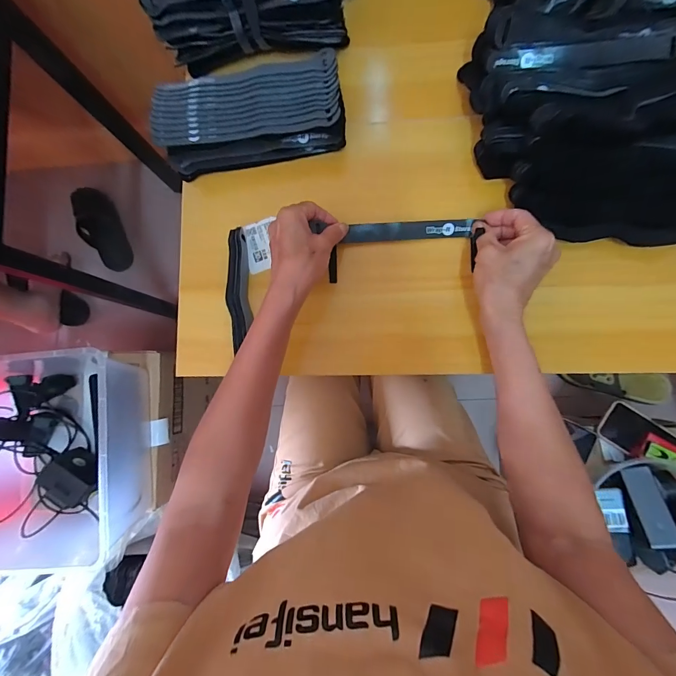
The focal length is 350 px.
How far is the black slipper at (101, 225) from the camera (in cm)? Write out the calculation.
Opposite edges: (84, 187), (117, 272)
Physical size across the line of sight ≈ 25.2 cm
Apparent size = √((117 - 84)² + (272 - 187)²) = 91 px
Distance = focal length × physical size / apparent size = 350 × 25.2 / 91 = 96.9 cm
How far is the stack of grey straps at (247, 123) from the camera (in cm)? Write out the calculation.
Opposite edges: (151, 137), (342, 97)
Physical size across the line of sight ≈ 21.9 cm
Apparent size = √((342 - 151)² + (137 - 97)²) = 195 px
Distance = focal length × physical size / apparent size = 350 × 21.9 / 195 = 39.3 cm
